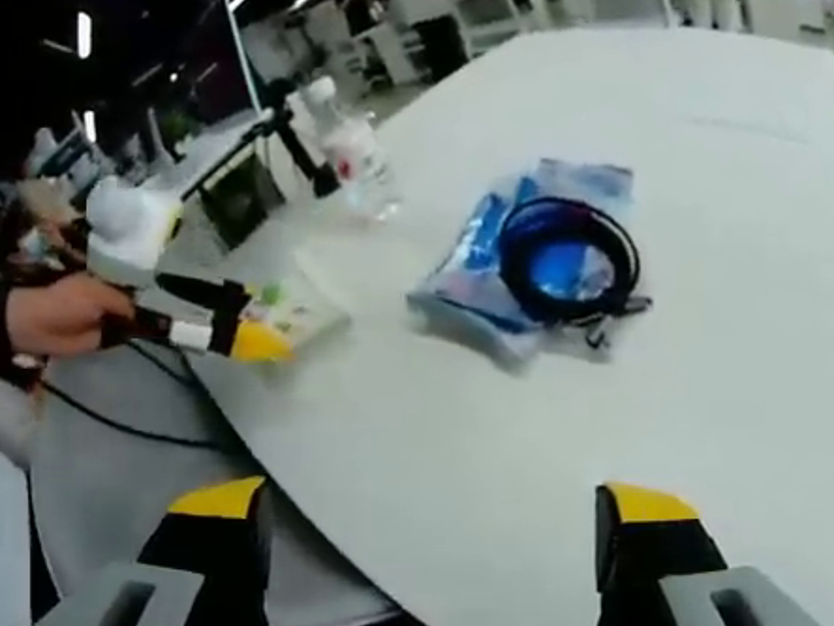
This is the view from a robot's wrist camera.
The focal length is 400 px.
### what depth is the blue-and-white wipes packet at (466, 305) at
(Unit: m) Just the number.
0.279

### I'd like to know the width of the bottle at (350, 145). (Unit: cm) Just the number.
5.8

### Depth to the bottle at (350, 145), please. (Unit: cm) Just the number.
39.6

